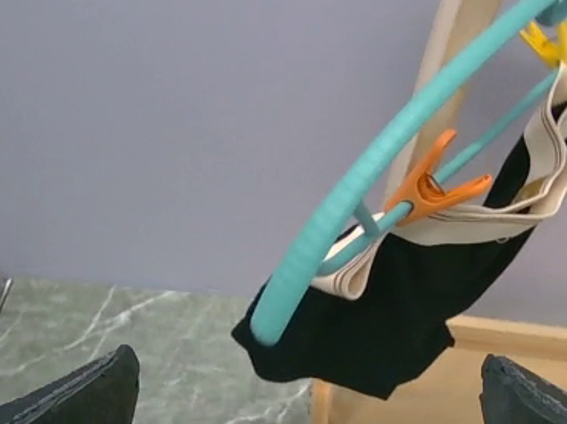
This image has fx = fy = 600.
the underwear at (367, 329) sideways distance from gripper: 2.8 cm to the right.
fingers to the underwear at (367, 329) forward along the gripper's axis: 16.7 cm.
